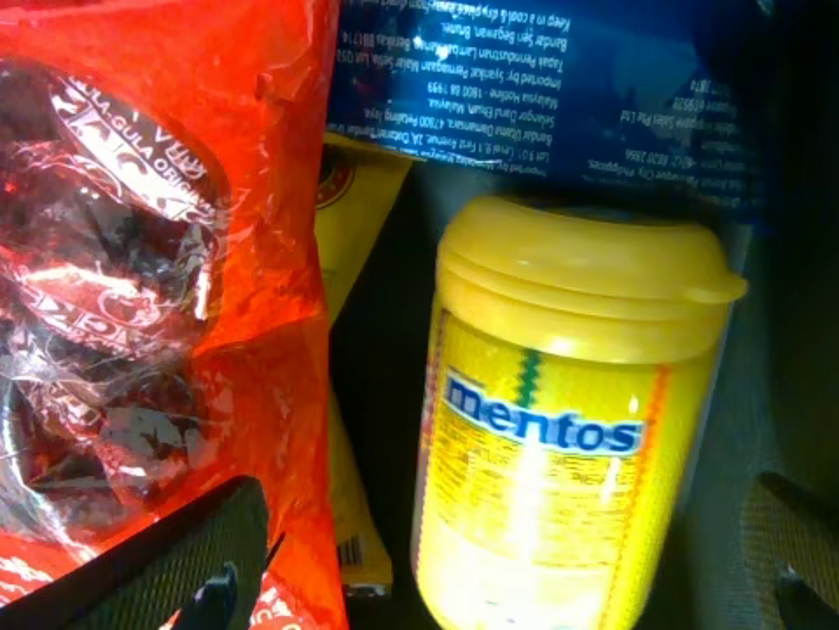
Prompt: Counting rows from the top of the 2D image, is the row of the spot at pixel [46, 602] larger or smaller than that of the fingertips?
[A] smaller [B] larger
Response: B

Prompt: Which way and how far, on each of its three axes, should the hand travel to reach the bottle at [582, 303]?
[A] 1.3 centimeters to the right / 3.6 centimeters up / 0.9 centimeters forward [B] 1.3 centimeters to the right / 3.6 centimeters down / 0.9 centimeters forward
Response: A

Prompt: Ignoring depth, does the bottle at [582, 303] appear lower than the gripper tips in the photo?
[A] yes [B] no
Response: B

